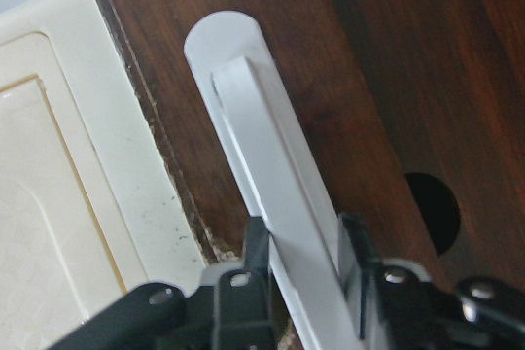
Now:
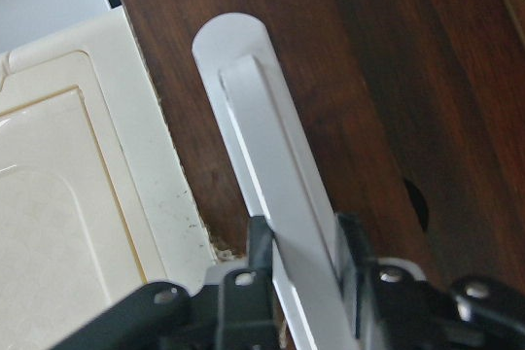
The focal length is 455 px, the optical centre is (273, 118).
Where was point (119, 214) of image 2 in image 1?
[95, 226]
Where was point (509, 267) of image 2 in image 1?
out of view
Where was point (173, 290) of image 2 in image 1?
on the gripper
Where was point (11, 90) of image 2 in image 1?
out of view
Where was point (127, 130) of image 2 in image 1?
[100, 127]
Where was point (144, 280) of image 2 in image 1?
hidden
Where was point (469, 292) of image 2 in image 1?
on the gripper
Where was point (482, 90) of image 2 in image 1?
[524, 68]
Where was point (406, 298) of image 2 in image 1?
on the gripper
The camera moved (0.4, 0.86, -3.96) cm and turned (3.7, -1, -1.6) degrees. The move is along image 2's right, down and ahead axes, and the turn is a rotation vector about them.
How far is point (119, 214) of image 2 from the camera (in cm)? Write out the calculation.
Match in image 1: (95, 226)
Lens distortion: small
With the camera's turn undone = (95, 226) rotated by (-3.7, 1, 1.6) degrees = (98, 252)
Shift in y = 252 - 214 = 38 px
Pixels from centre = 252 - 118 = 134 px
Depth = (focal length * move down - pixels from centre * move ahead) / shift = (455 * 0.86 - 134 * (-3.96)) / 38 = (391.3 - (-530.64)) / 38 = 921.94 / 38 = 24.3 cm
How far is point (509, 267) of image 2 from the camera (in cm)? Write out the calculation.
Match in image 1: out of view, so can't triangulate
Estimated depth: about 22.9 cm
